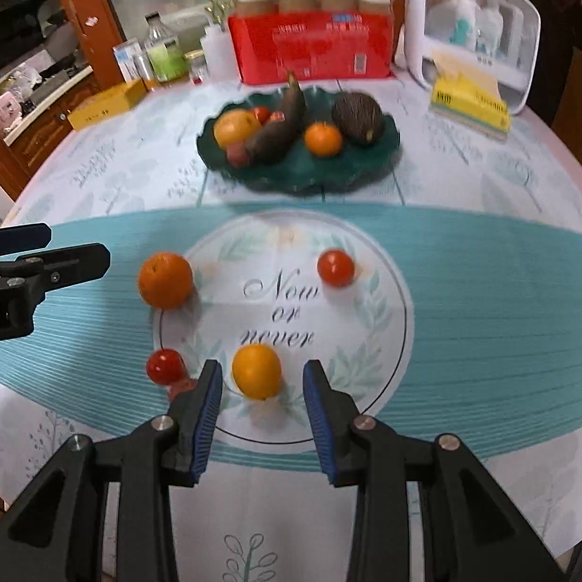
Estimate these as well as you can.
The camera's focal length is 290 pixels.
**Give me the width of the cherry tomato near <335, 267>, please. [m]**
0.028

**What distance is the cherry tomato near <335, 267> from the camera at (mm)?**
204

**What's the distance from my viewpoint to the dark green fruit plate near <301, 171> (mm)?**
282

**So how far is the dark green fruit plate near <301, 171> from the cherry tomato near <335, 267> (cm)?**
13.5

